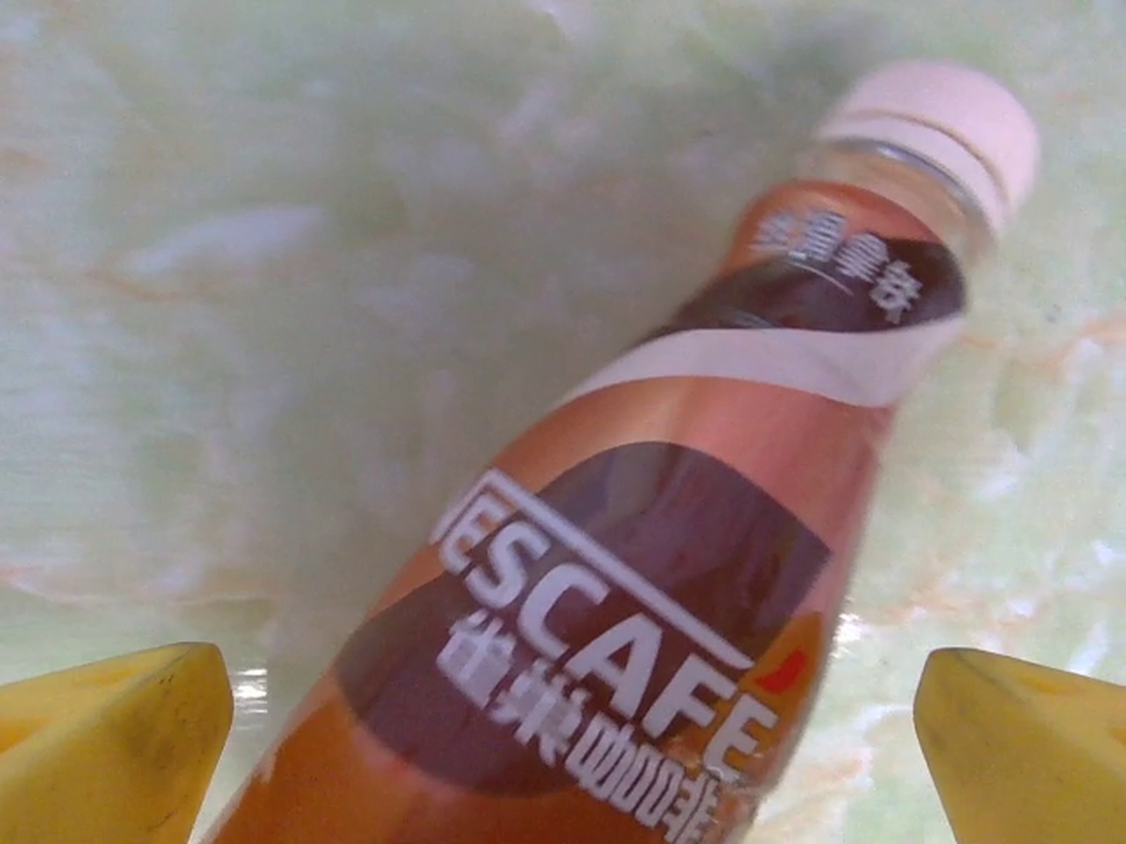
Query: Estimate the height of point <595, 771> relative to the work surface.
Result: 0.061 m
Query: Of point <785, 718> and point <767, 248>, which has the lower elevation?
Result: point <767, 248>
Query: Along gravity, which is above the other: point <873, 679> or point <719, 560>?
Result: point <719, 560>
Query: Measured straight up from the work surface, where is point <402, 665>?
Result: 0.054 m
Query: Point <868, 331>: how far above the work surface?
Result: 0.039 m
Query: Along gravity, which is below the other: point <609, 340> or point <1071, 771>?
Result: point <609, 340>
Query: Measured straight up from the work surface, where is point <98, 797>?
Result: 0.052 m
